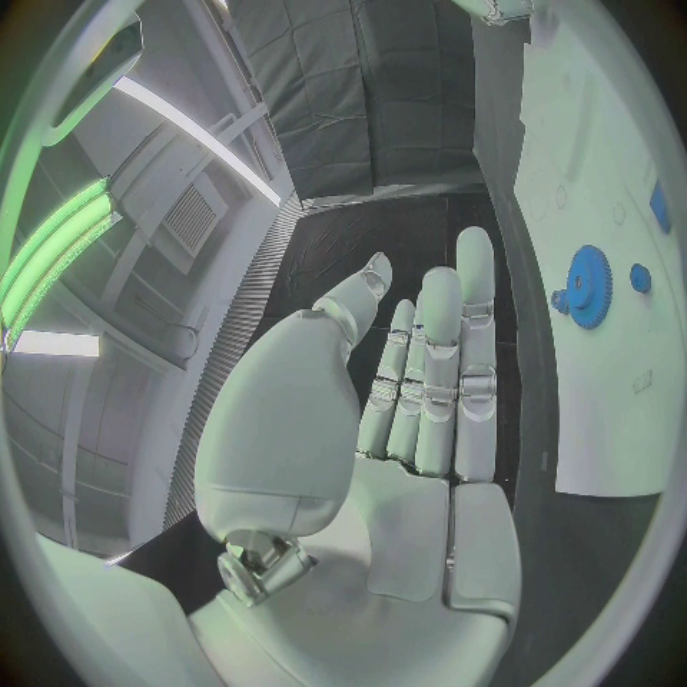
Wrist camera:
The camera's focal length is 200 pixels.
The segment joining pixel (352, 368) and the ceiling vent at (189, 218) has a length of 1.94 m.
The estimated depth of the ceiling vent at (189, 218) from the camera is 1.35 m.
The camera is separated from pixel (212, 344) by 1.23 m.
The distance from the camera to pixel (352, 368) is 0.79 m.
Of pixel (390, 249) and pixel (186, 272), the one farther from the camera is pixel (186, 272).
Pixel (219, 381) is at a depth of 1.06 m.
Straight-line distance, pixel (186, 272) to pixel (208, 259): 0.26 m.
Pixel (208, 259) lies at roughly 1.63 m from the camera.
